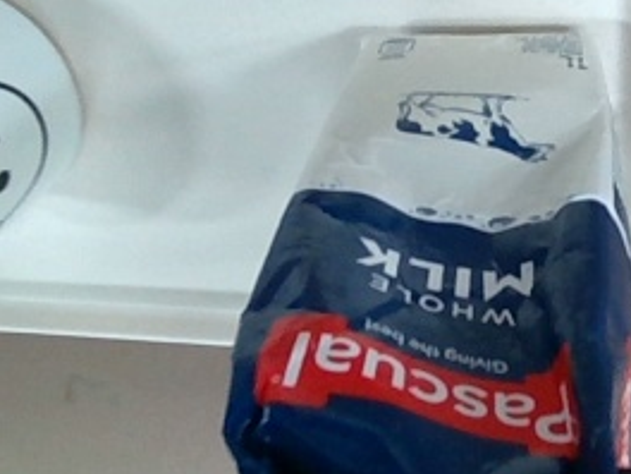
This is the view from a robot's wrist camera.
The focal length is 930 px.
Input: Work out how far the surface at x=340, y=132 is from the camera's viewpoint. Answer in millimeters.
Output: Maybe 228 mm.
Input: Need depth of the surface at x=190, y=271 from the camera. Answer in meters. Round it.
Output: Somewhere near 0.39 m.
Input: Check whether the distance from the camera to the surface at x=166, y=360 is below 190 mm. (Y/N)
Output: N
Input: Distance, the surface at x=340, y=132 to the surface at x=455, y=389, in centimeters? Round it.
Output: ~9 cm
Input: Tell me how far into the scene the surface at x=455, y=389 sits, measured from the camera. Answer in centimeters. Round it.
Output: I'd say 15 cm.
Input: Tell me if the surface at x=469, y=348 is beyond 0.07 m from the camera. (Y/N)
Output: Y
